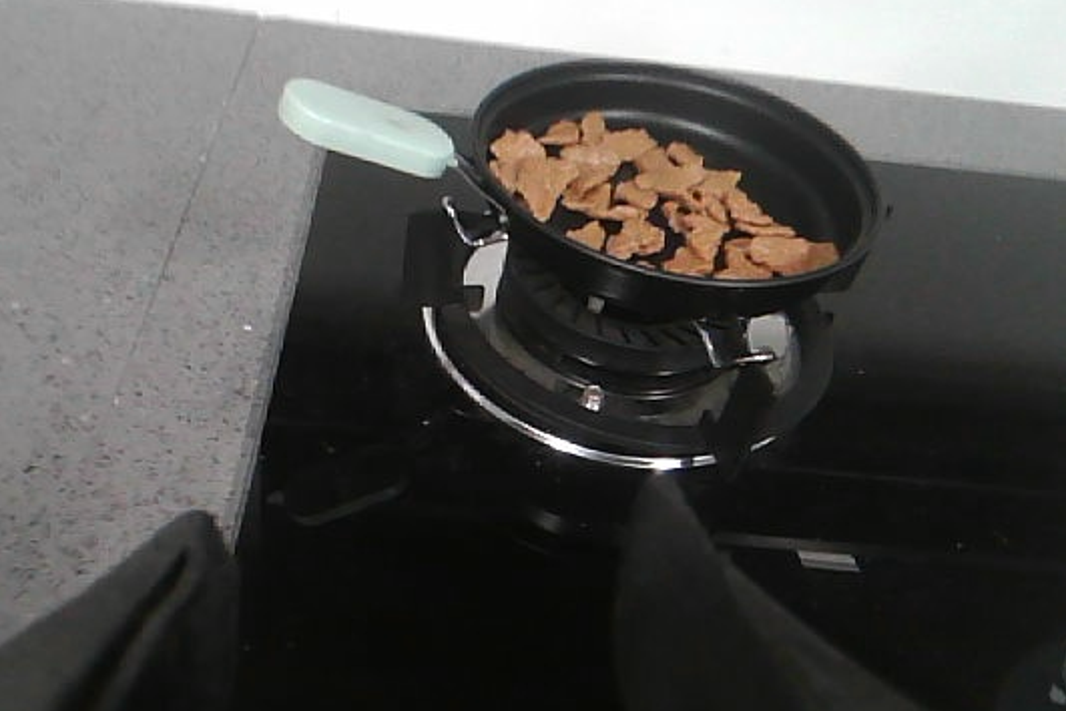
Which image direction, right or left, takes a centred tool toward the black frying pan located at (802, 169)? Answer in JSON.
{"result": "right"}
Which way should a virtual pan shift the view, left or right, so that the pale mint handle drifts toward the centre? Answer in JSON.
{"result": "left"}
